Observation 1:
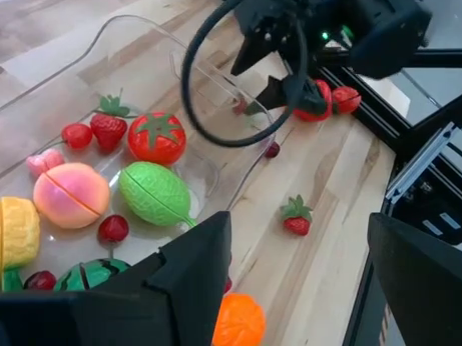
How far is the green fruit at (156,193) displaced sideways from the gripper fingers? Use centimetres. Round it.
11 cm left
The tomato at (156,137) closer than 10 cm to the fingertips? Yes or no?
No
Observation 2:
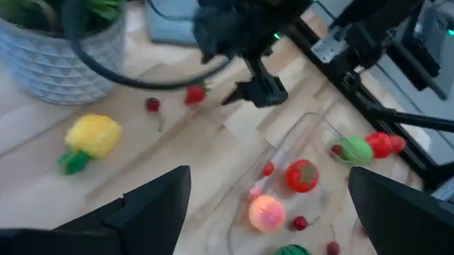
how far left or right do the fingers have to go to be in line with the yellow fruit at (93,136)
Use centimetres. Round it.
19 cm left
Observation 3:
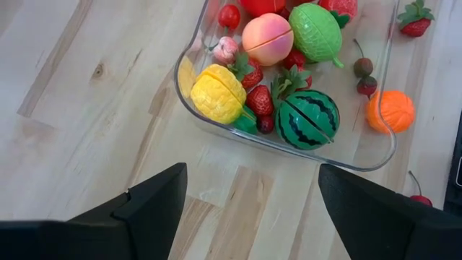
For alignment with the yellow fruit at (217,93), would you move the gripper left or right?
Left
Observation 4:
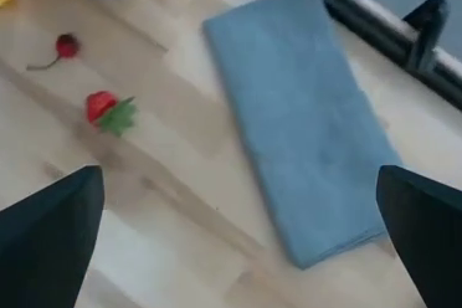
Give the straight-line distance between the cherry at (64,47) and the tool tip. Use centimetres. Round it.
30 cm
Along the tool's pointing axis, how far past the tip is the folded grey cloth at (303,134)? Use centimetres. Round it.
24 cm
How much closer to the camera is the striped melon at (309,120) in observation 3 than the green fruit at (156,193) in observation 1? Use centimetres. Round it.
6 cm
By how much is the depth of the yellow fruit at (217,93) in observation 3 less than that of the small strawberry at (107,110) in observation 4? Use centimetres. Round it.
13 cm
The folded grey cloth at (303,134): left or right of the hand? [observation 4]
Right
